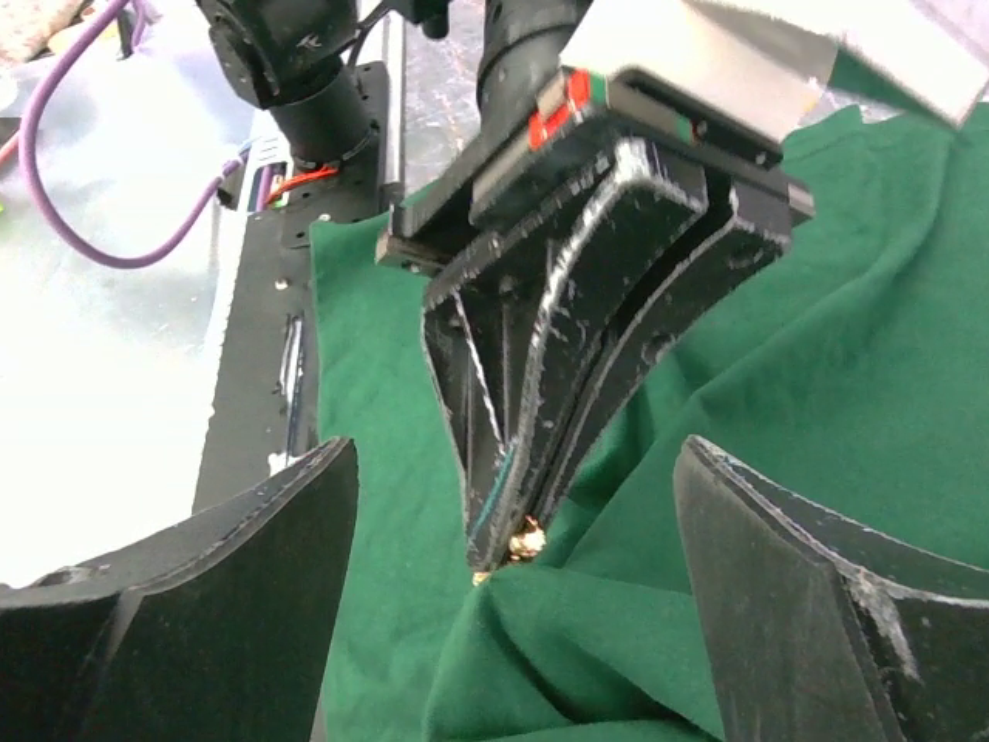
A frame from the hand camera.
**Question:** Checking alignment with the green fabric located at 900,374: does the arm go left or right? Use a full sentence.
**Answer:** The green fabric located at 900,374 lies to the gripper's right.

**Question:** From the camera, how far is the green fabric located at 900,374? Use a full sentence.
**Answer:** Measured from the camera, the green fabric located at 900,374 is 31.6 centimeters away.

